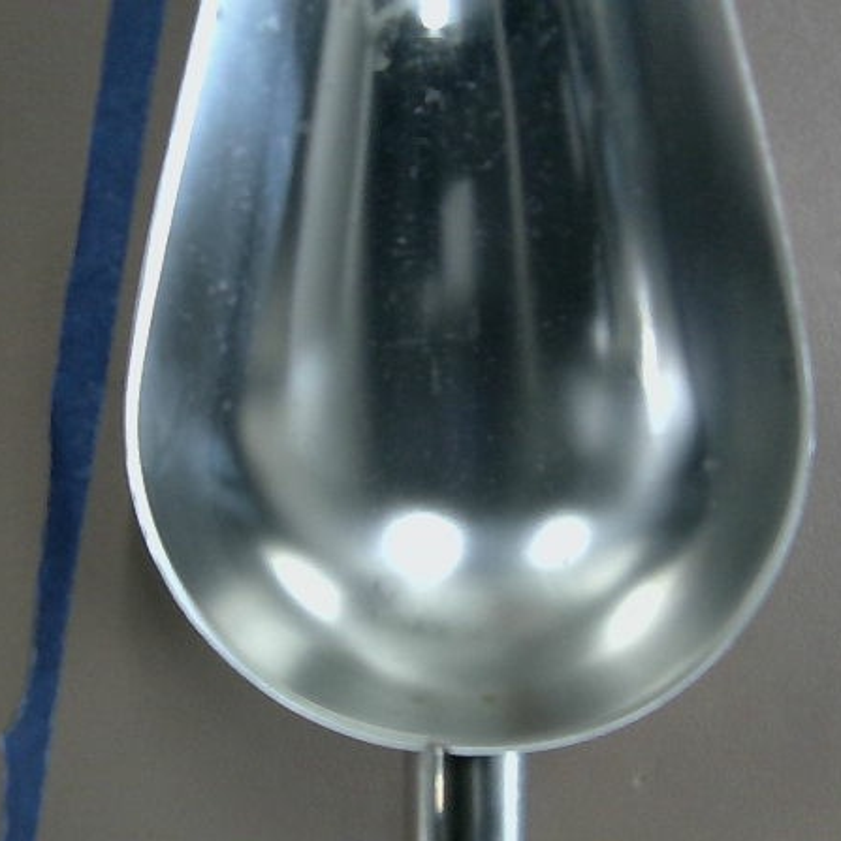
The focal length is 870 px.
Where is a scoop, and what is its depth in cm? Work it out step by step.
Pixel: (471, 403)
Endpoints: (128, 451), (809, 451)
Span in pixels = 809 - 128 = 681 px
Physical span ~ 12.8 cm
Distance = focal length * physical span / span in pixels = 870 * 12.8 / 681 = 16.4 cm
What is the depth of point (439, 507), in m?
0.149
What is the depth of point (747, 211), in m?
0.164
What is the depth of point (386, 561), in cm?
14.6
